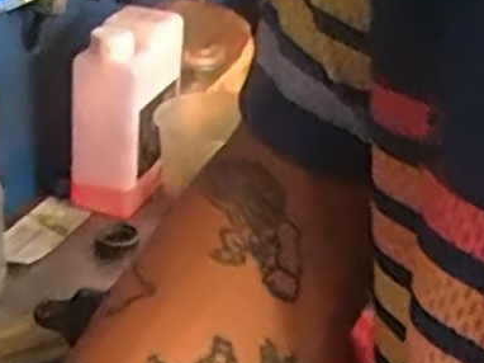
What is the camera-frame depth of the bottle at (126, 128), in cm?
90.1
